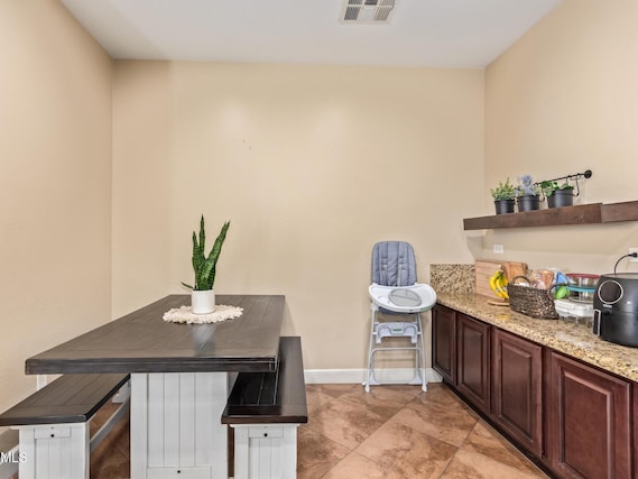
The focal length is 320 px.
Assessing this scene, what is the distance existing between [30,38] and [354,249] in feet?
9.24

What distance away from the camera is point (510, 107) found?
113 inches

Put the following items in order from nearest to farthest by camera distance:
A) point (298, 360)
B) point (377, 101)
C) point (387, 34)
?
point (298, 360)
point (387, 34)
point (377, 101)

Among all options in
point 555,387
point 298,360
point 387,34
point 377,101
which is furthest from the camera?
point 377,101

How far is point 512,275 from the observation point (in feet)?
8.70

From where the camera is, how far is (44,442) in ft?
4.99

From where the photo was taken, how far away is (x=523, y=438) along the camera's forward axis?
196cm

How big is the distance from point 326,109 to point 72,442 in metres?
3.04

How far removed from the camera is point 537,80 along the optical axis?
256 centimetres

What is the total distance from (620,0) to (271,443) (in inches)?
123

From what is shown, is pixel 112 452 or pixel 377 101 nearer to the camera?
pixel 112 452

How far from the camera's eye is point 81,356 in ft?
4.16

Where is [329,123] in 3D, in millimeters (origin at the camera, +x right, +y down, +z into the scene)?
(90, -1122, 3087)

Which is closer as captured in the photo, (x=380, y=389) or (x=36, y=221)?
(x=36, y=221)

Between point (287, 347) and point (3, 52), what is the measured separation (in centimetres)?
255

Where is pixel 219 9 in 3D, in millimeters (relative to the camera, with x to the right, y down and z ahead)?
(-741, -1695, 2308)

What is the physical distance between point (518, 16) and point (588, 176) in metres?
1.35

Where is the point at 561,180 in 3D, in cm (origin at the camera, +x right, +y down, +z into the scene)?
(171, -42, 233)

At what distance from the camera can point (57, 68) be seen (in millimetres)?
2166

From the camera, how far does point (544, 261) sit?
97.4 inches

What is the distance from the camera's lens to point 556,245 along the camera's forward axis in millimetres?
2365

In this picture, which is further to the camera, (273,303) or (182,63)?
(182,63)

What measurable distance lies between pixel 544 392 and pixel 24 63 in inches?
142
